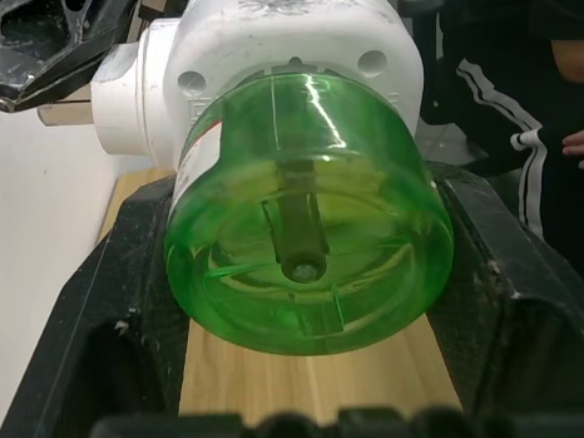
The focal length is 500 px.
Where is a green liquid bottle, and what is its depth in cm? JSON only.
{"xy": [310, 235], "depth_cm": 6.7}
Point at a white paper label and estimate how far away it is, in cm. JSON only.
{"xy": [201, 157], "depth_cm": 7.2}
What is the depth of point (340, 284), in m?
0.074
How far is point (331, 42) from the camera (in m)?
0.087
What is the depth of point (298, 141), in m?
0.064
